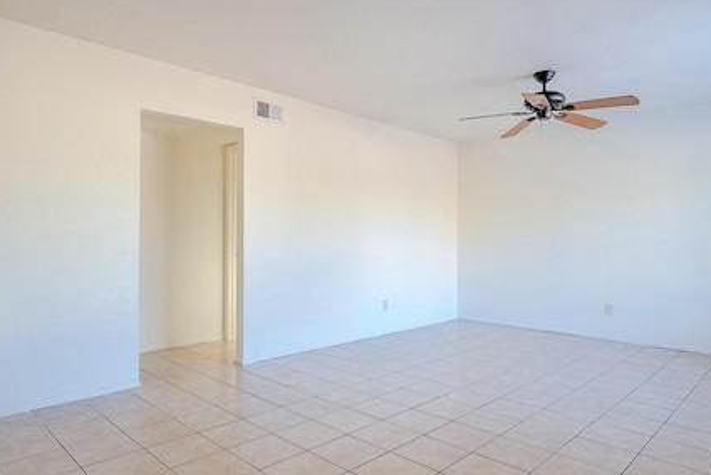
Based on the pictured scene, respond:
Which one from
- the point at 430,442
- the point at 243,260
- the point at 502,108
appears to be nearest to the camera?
the point at 430,442

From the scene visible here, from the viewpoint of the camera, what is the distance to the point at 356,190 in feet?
17.8

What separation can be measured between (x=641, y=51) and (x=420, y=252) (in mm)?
3468

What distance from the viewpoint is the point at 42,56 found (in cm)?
312

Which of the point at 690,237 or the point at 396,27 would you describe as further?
the point at 690,237

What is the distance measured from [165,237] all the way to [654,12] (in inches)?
188

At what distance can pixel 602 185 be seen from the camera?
5793 mm

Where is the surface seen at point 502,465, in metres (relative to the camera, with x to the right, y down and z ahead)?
(0.79, 1.24, 2.52)

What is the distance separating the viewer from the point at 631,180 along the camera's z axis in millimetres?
5587

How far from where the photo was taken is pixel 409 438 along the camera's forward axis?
9.28 feet

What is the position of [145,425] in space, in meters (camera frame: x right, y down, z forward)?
(-1.39, 1.23, 2.90)

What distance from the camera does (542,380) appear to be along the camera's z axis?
13.4 feet

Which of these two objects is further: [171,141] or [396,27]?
[171,141]

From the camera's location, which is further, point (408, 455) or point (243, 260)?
point (243, 260)

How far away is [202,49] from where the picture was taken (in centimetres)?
347

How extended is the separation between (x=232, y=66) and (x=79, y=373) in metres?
2.71

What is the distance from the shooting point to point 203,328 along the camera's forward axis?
211 inches

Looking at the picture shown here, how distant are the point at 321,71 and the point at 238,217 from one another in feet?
5.06

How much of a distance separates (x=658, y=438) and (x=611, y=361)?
1976 millimetres

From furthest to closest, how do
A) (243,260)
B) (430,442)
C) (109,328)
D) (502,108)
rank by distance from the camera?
(502,108) > (243,260) > (109,328) > (430,442)

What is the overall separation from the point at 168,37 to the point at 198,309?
3.13m

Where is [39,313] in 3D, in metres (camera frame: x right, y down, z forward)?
(-2.24, 0.53, 3.10)

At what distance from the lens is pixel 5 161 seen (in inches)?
117
